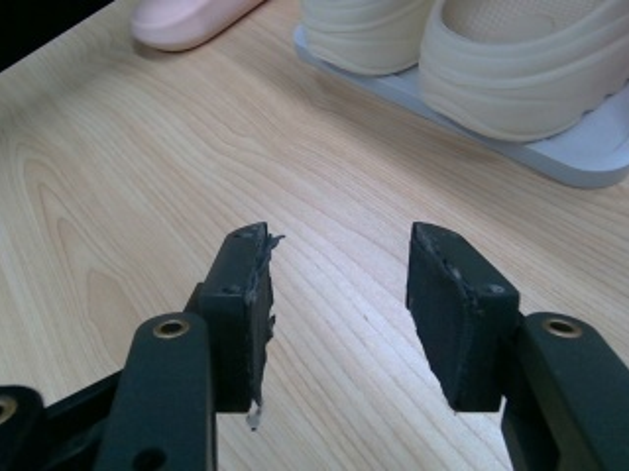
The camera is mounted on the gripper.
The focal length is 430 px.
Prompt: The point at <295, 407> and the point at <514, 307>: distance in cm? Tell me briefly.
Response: approx 13.4cm

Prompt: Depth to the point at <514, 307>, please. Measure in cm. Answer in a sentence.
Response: I'd estimate 7.2cm.

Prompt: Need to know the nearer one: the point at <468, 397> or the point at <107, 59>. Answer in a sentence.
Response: The point at <468, 397> is the nearer one.

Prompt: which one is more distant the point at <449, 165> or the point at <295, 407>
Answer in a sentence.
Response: The farther one is the point at <449, 165>.

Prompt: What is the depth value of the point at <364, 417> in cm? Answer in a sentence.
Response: I'd say 17.5cm.

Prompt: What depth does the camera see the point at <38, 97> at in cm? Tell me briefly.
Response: Around 38.5cm.

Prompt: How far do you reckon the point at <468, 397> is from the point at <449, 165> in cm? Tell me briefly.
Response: Close to 17.7cm.

